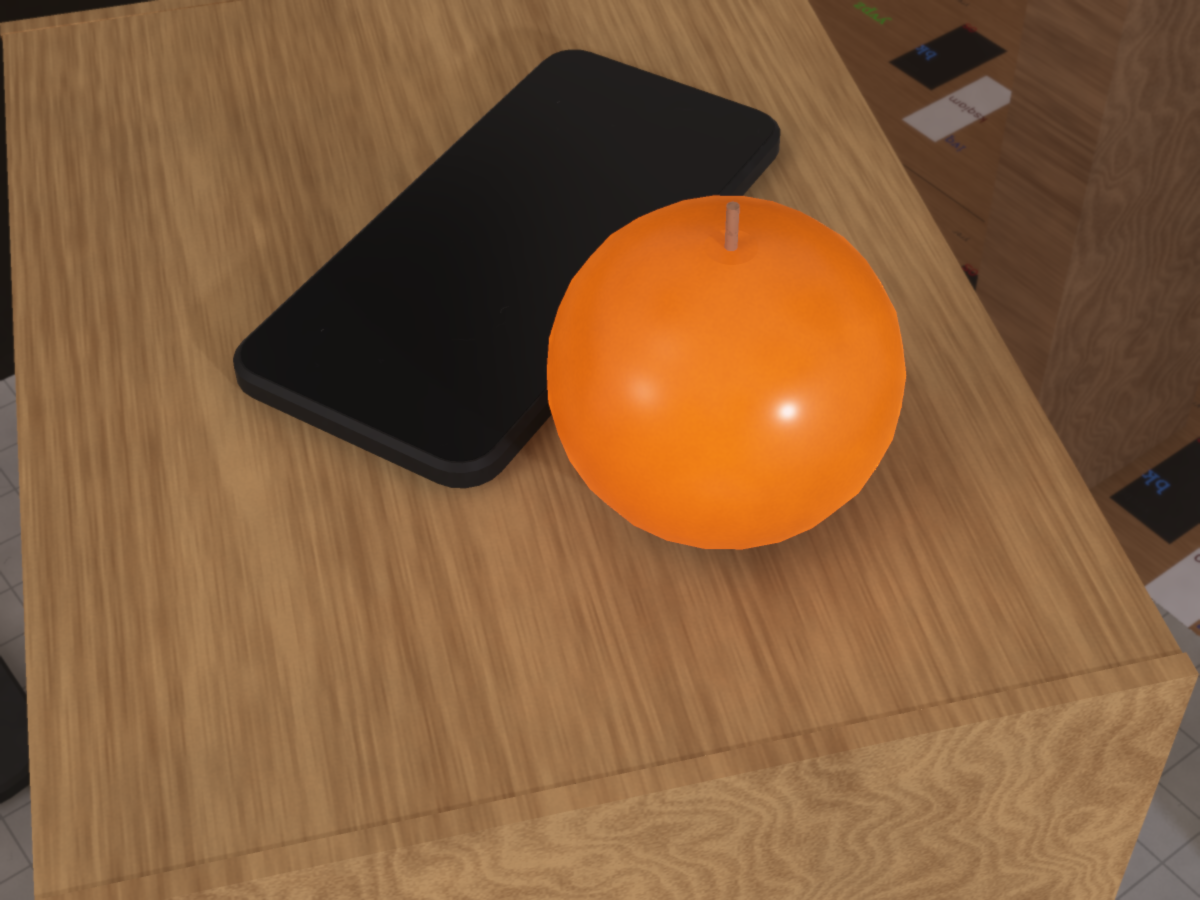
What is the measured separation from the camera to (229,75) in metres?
0.513

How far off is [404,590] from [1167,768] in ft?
1.468

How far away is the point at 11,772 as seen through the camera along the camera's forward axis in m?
0.727

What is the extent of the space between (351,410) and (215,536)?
4.1 cm

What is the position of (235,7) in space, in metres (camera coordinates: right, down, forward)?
(-0.106, -0.129, 0.537)

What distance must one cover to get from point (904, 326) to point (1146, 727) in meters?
0.113

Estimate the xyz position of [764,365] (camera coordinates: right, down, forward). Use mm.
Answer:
(31, -16, 346)

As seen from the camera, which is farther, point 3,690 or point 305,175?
point 3,690

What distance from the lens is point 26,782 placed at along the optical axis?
730 mm

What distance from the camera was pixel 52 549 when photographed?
396mm

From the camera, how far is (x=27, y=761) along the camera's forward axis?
2.397ft

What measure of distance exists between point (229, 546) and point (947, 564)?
0.502 ft

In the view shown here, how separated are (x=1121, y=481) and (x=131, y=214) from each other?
67.93 inches

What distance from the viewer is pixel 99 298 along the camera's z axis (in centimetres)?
45.1

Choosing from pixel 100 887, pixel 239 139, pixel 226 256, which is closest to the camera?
pixel 100 887

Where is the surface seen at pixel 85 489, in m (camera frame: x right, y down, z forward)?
(-0.114, 0.009, 0.407)

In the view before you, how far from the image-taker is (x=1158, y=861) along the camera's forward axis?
2.310 ft

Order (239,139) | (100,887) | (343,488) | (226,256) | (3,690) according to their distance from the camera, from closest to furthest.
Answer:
(100,887)
(343,488)
(226,256)
(239,139)
(3,690)

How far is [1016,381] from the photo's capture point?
16.79 inches

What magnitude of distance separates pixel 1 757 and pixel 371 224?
14.78 inches

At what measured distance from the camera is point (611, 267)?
0.363 meters

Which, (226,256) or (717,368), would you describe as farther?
(226,256)

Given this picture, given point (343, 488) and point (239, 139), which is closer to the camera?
point (343, 488)
